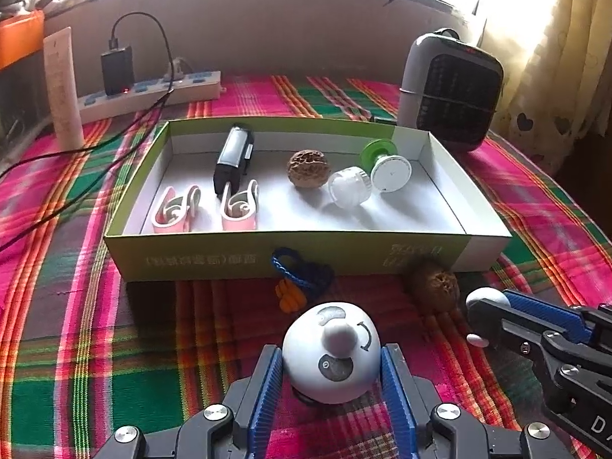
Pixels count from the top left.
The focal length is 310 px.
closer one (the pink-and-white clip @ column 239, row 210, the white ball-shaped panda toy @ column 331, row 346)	the white ball-shaped panda toy
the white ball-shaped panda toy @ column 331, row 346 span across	1.5 in
